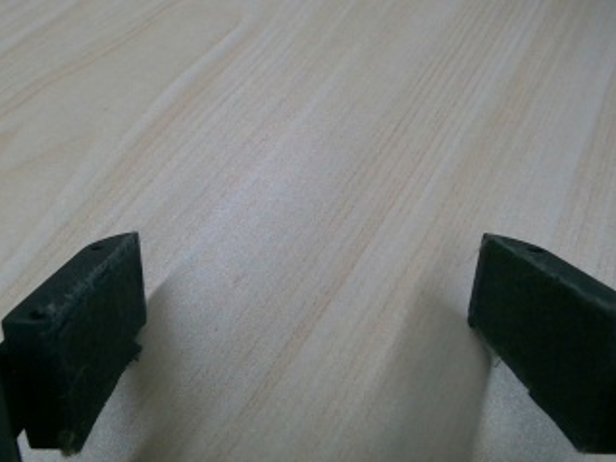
Which is the more distant of pixel 116,282 and pixel 129,162? -> Pixel 129,162.
What is the depth value of pixel 474,299? In inches, please. -> Approximately 4 inches.
Please tell me the depth of pixel 72,206 as seen from the camera. In inches, please. -> Approximately 4 inches.
What is the distance between pixel 116,282 and pixel 474,299, measured point to point? In inches, please. -> Approximately 3 inches.
What's the distance to pixel 470,187 from the camera position? In inches, please. -> Approximately 5 inches.
